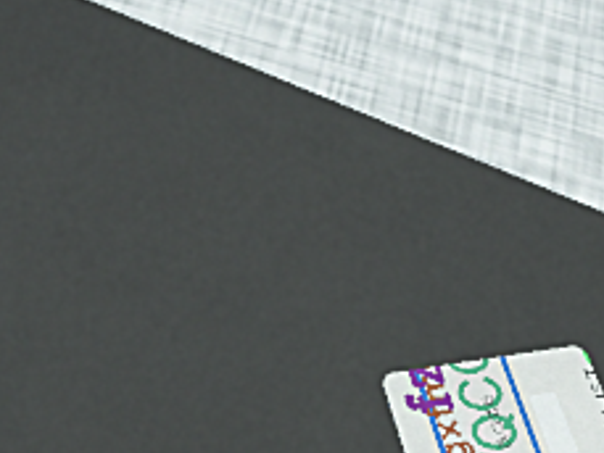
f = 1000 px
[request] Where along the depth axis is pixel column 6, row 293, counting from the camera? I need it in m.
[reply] around 0.232 m
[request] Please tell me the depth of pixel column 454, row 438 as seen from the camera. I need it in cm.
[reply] around 23.7 cm
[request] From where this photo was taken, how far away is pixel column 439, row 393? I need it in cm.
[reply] around 24.3 cm
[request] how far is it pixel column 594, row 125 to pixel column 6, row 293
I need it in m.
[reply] around 0.176 m
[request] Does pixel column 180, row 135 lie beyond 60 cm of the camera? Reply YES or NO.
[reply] NO
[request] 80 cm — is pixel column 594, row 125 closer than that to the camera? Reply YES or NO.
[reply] YES
